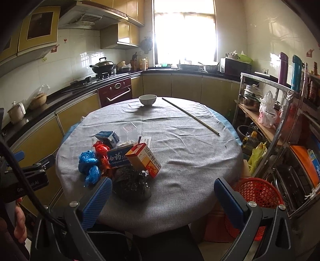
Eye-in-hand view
What's the z-distance of point (205, 102) from the camera?
1. 1591mm 2. 2886mm 3. 484mm 4. 877mm
Answer:
1
How far away from the viewer does the long stick at pixel (190, 115) sit?
1. 1829mm 2. 635mm 3. 1077mm 4. 3104mm
Answer:
2
Report the depth value at point (249, 187).
1. 201mm 2. 109mm 3. 370mm
Answer:
3
Tell me the distance from the viewpoint to point (166, 66).
1. 1355mm 2. 1959mm
Answer:
2
